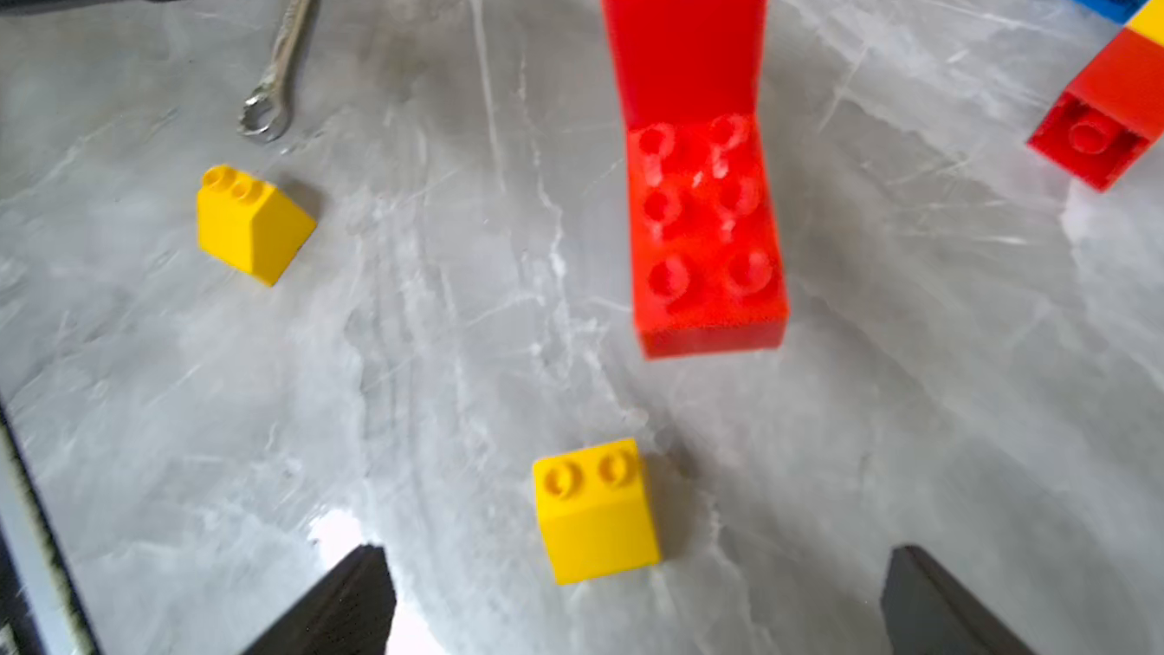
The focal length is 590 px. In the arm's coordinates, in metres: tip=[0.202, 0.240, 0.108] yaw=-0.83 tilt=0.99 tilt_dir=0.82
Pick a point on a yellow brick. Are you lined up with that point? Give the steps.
Yellow brick: pixel (595, 518)
Where the gripper would land if it went straight down: (676, 591)
Error right in the picture ≈ -0.021 m
Error up in the picture ≈ 0.017 m
Picture right, in the arm's axes = (cos(yaw), sin(yaw)) = (cos(-0.83), sin(-0.83)) = (0.675, -0.738)
Picture up, in the arm's axes = (-sin(yaw), cos(yaw)) = (0.738, 0.675)
Move = error right * picture right + error up * picture up = -0.021 * (0.675, -0.738) + 0.017 * (0.738, 0.675) = (-0.002, 0.027) m
Goal = tip + move = (0.202, 0.240) + (-0.002, 0.027) = (0.200, 0.267) m
Distance to move = sqrt((-0.002)^2 + 0.027^2) = 0.027 m
Lined up (within 0.02 m)? 0.027 >= 0.02, so no
